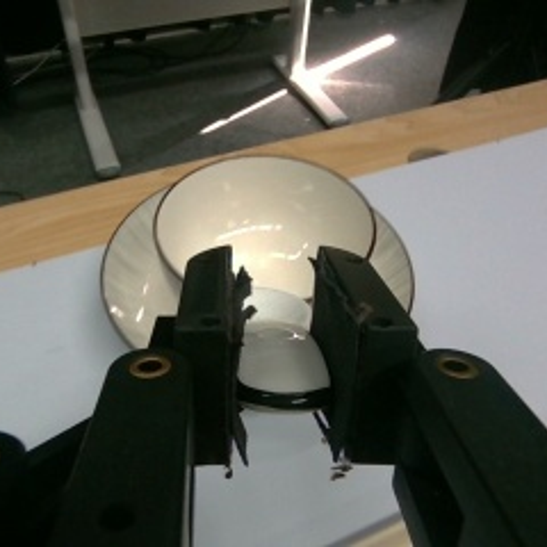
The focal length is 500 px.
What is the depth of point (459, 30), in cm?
143.2
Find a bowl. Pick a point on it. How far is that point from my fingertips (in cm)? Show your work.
Where the fingertips would meet: pixel (272, 302), depth: about 11.2 cm
Bowl: pixel (270, 206), depth: about 29.8 cm
Forward = object depth - fingertip depth = 29.8 - 11.2 = 18.6 cm
Right of the fingertips: about 1.6 cm
Down from the fingertips: about -4.7 cm
Straight-line distance = sqrt(forward^2 + right^2 + down^2) = sqrt(18.6^2 + 1.6^2 + (-4.7)^2) = 19.3 cm
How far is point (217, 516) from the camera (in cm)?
22.6
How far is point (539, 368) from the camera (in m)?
0.276
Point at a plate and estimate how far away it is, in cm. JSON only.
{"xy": [137, 279], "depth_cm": 29.8}
